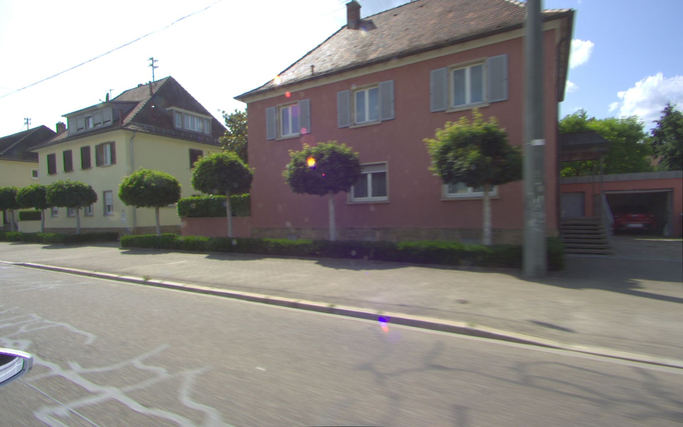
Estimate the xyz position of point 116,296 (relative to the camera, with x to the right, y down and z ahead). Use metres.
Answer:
(-4.52, 1.47, 7.00)

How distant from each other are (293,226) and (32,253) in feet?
37.2

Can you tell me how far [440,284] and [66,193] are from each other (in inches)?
854

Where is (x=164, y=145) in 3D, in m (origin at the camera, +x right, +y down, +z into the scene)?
(-12.26, -4.95, 24.10)

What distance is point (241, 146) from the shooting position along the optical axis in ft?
62.3

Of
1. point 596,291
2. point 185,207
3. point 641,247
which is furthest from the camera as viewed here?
point 185,207

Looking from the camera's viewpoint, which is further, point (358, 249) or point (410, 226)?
point (410, 226)

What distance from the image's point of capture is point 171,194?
16.1m

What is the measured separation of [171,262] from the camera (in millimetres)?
10942

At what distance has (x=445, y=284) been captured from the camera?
6995 mm

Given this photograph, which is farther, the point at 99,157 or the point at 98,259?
the point at 99,157

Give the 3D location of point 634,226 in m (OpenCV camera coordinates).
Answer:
(13.86, 0.29, 16.53)

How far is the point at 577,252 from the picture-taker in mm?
10800

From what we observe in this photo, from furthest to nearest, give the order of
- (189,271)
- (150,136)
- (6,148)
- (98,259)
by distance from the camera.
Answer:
(6,148) > (150,136) > (98,259) > (189,271)

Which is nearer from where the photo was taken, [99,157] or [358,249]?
[358,249]

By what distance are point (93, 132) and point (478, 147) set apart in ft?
80.6

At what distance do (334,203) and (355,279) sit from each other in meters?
6.95

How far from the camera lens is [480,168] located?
8.27 meters

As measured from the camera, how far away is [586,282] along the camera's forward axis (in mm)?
7139

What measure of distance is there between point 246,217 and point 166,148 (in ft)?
37.8

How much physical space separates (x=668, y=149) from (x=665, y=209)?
32545 millimetres

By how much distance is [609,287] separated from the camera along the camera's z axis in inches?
262

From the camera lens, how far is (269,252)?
38.5 ft
